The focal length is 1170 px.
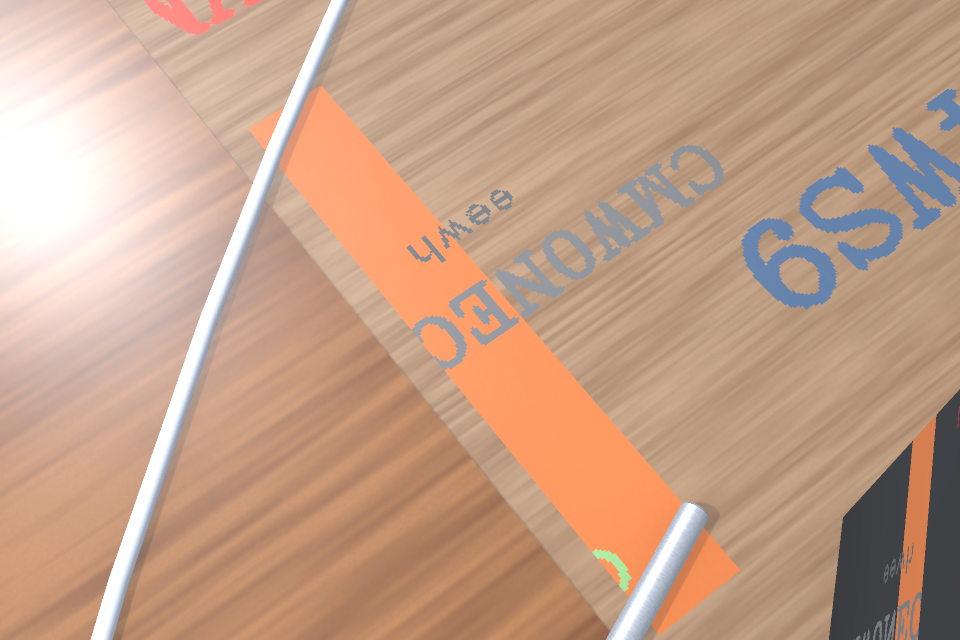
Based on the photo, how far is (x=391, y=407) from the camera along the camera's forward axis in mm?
227

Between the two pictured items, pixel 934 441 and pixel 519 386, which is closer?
pixel 934 441

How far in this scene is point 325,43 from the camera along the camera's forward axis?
26.4cm

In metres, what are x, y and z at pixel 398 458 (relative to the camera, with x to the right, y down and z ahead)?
(-0.015, 0.026, 0.223)

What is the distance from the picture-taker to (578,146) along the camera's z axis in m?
0.255

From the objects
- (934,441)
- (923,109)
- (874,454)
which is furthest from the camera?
(923,109)

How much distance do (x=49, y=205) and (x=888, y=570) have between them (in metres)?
0.180

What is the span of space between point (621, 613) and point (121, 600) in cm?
8.9

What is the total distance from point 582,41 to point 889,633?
0.151m

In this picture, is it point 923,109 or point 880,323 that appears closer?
point 880,323

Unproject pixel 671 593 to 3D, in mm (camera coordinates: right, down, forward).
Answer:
(35, 49, 211)

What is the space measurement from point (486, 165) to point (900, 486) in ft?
0.369

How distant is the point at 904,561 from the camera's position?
17.1cm

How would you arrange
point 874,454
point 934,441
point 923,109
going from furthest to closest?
point 923,109 > point 874,454 > point 934,441

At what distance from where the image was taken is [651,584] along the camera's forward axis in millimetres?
206

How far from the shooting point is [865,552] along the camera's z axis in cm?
19.5

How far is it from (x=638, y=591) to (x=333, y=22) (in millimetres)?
144

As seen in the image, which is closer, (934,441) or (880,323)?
(934,441)

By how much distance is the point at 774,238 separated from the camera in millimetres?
245

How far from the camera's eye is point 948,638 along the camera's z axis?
0.145m

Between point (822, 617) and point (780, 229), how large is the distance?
81 millimetres

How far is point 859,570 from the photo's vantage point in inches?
7.72

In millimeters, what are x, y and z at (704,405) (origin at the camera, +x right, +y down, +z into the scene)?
(44, 17, 228)
